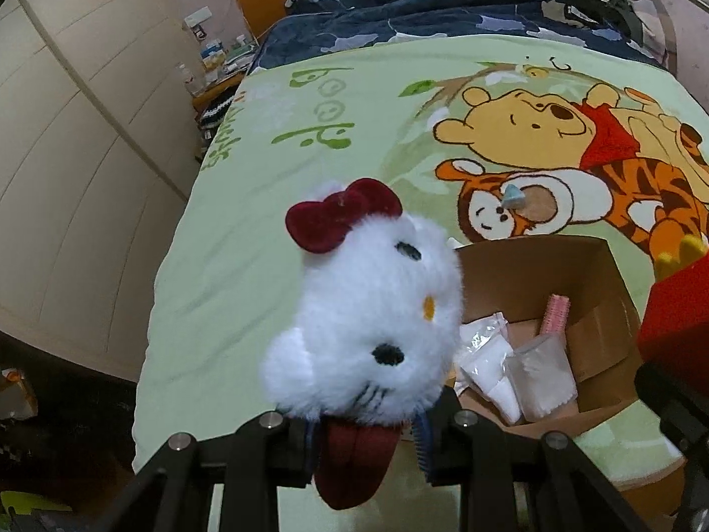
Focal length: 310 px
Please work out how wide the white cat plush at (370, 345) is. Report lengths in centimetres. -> Just about 4.6 cm.
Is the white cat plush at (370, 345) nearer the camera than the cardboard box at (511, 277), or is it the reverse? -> Going with the white cat plush.
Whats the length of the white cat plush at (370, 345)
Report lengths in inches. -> 2.7 in or so.
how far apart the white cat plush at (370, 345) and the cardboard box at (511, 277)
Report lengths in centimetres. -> approx 25.7 cm
